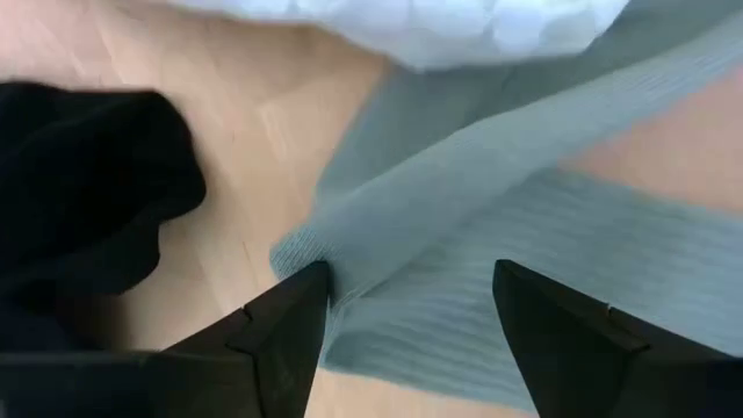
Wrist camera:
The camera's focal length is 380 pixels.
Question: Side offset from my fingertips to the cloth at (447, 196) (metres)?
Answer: From here, 0.012 metres to the right.

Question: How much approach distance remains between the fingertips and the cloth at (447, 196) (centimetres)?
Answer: 1.2 centimetres forward.

